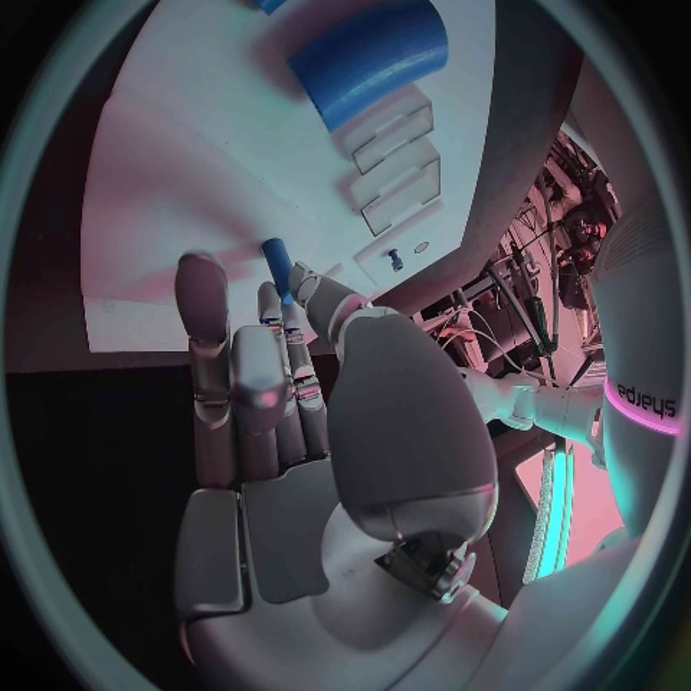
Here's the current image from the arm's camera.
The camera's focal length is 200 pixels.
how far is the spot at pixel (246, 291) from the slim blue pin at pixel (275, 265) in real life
0.072 m.

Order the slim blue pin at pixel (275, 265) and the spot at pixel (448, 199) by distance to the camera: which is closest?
The slim blue pin at pixel (275, 265).

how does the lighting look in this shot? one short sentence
it's dim, with a pinkish tint and some teal glow on the right.

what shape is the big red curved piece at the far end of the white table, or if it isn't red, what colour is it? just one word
blue

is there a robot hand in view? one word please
yes

